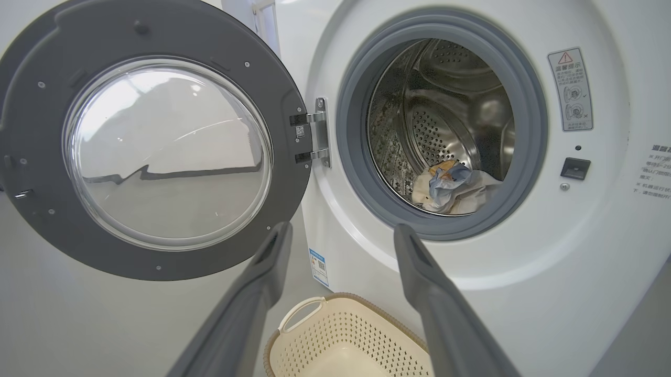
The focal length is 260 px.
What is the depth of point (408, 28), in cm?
32.2
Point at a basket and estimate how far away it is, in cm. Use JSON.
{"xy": [324, 334], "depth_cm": 53.4}
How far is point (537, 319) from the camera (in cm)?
32.2
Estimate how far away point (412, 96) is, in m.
0.66
